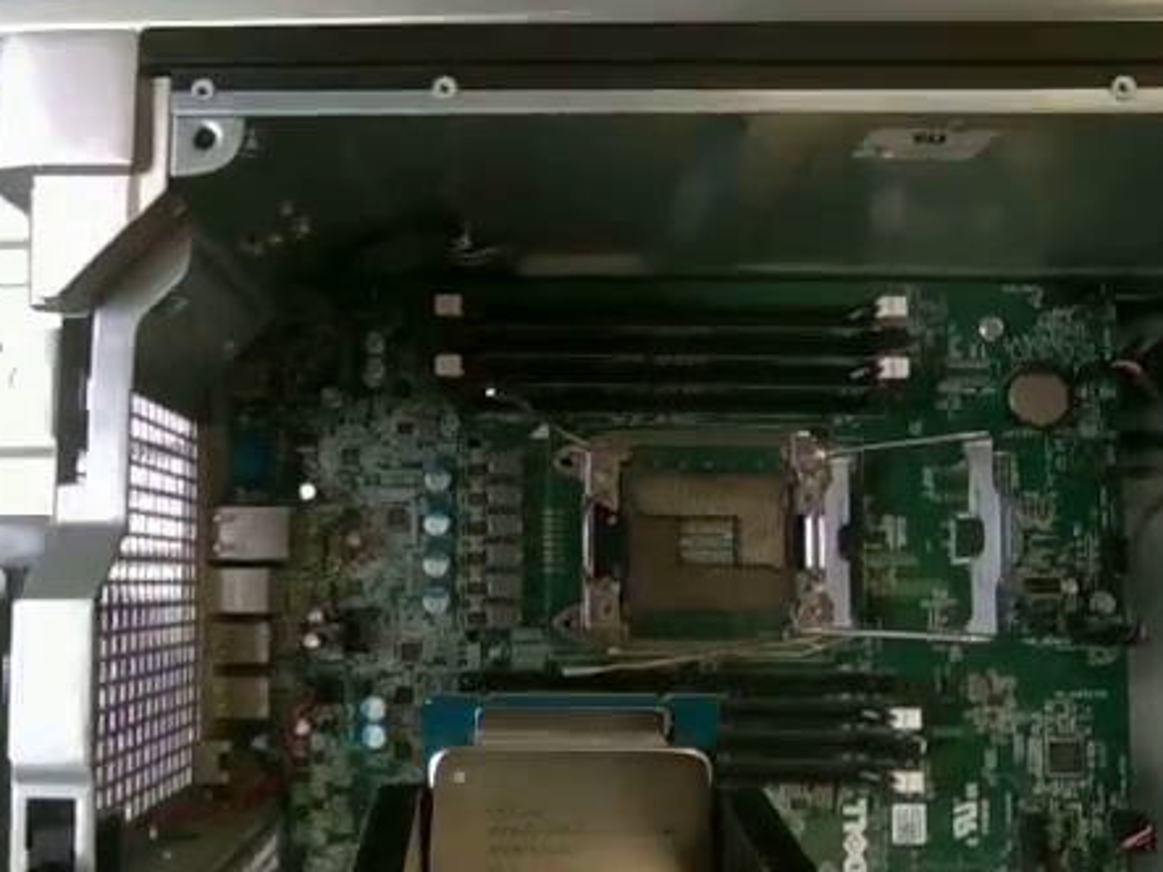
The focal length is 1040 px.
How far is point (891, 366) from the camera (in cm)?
33.9
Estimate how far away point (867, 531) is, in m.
0.354
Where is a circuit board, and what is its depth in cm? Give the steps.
Position in the image: (442, 566)
Endpoints: (274, 610), (1124, 610)
Size in pixels = 1124 − 274 = 850 px
Physical size ≈ 28.8 cm
Depth = focal length × physical size ÷ size in pixels = 1040 × 28.8 ÷ 850 = 35.2 cm
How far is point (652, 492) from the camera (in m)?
0.354
